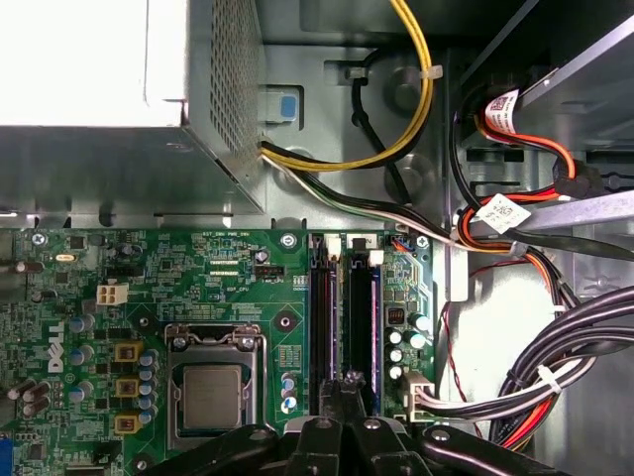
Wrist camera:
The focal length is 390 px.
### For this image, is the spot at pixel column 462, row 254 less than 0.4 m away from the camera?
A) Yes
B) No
A

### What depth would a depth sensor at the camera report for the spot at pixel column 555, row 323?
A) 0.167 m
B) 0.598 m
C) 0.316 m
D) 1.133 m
A

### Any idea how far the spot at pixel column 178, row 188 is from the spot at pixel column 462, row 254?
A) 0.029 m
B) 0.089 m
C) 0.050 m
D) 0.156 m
D

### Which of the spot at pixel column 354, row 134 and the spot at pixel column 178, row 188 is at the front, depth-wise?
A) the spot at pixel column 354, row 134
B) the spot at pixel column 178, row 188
B

